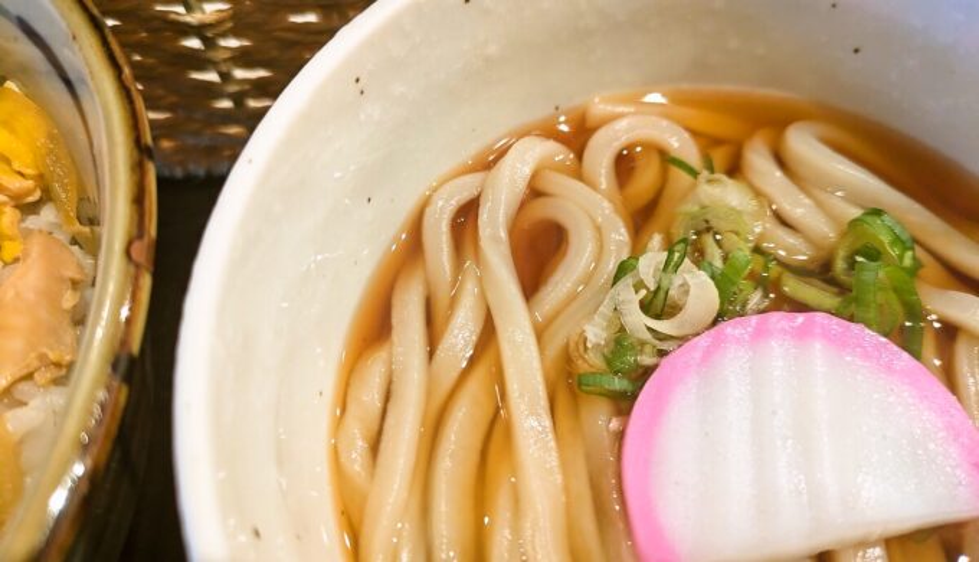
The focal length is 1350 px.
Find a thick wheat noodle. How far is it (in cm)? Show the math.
Position in the image: (523, 350)
Edges: (508, 152), (543, 558)
Size in pixels = sqrt((543 - 508)**2 + (558 - 152)**2) = 408 px
Actual size ~ 6.2 cm
Depth = focal length * actual size / size in pixels = 1350 * 6.2 / 408 = 20.5 cm
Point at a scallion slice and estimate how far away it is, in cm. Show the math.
Position in the image: (873, 245)
Edges: (834, 255), (910, 237)
Size in pixels = sqrt((910 - 834)**2 + (255 - 237)**2) = 78 px
Actual size ~ 1.2 cm
Depth = focal length * actual size / size in pixels = 1350 * 1.2 / 78 = 20.8 cm
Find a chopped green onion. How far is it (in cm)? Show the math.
Position in the image: (909, 309)
Edges: (897, 267), (920, 358)
Size in pixels = sqrt((920 - 897)**2 + (358 - 267)**2) = 94 px
Actual size ~ 1.4 cm
Depth = focal length * actual size / size in pixels = 1350 * 1.4 / 94 = 20.1 cm
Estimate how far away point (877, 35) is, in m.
0.214
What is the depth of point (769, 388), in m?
0.188
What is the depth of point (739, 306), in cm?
20.4
